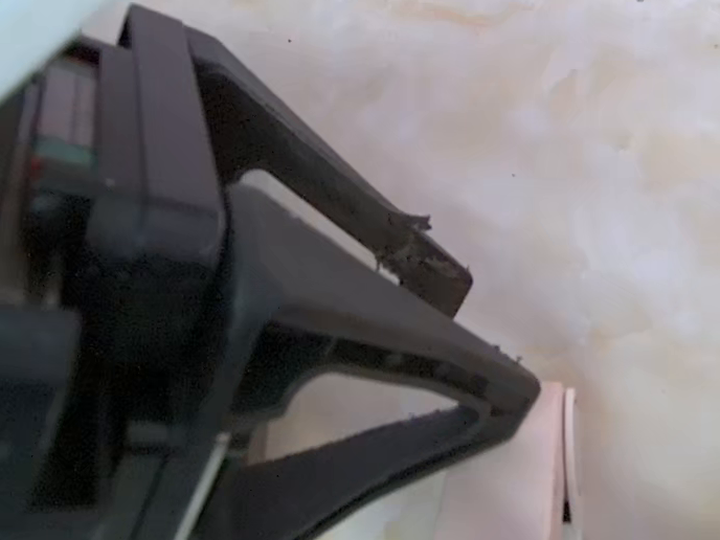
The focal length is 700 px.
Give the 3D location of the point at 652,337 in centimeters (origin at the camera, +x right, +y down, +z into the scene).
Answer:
(8.1, 1.7, 18.4)

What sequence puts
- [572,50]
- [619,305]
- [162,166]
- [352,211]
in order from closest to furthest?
[162,166], [352,211], [619,305], [572,50]

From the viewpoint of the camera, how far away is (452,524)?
5.11 inches

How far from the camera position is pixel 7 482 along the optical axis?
0.072 metres

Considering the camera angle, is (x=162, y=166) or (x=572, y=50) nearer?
(x=162, y=166)

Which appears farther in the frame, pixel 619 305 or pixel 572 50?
pixel 572 50

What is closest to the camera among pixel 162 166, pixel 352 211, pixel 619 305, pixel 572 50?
pixel 162 166

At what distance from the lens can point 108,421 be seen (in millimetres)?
91

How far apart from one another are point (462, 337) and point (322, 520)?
38mm

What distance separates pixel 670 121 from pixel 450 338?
0.144 meters

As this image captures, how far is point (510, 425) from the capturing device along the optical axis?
139 millimetres

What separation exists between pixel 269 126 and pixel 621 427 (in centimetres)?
11.4

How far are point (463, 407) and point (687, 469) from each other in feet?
0.231

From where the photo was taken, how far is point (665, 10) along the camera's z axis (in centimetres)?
24.1

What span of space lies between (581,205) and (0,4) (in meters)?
0.174

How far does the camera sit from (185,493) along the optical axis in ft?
0.313

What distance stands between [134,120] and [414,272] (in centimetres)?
7.3

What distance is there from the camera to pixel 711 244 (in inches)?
7.52

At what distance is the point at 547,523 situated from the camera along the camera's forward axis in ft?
0.412

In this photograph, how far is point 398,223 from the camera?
14.7cm

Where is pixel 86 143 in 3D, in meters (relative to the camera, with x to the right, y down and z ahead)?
(-0.031, -0.014, 0.090)

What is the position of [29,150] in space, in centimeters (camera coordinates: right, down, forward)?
(-3.6, -1.3, 8.8)
